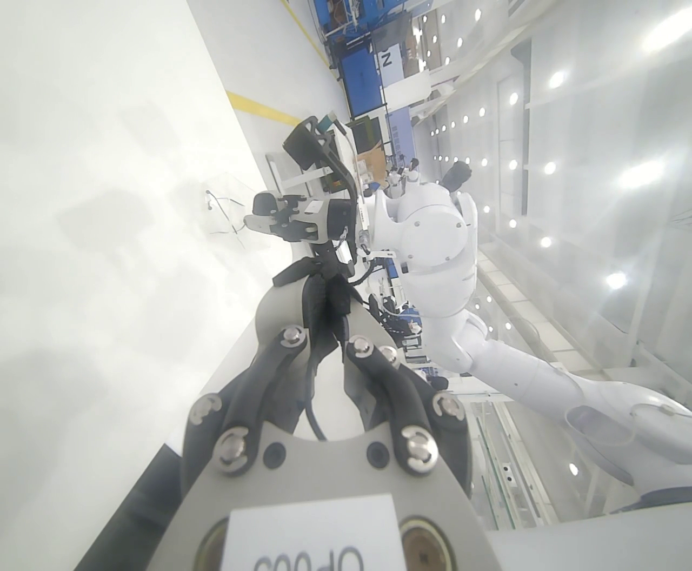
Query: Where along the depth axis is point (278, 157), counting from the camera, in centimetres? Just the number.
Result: 204.9
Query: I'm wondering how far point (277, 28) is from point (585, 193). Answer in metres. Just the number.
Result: 6.017
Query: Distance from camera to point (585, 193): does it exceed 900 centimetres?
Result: No.
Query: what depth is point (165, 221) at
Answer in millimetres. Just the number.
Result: 282
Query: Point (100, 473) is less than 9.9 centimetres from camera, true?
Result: No.
